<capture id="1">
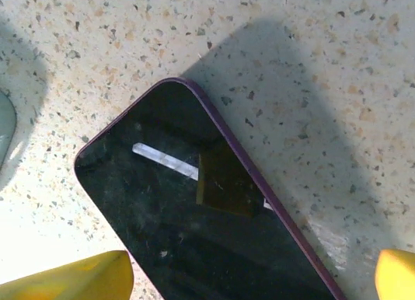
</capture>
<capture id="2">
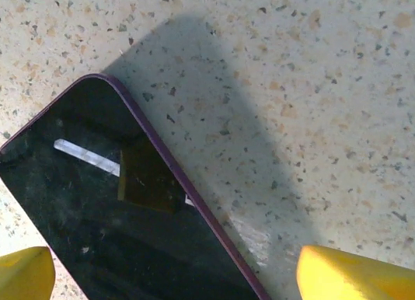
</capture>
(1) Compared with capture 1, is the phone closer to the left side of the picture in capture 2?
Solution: Yes.
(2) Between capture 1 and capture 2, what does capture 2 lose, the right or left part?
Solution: Left.
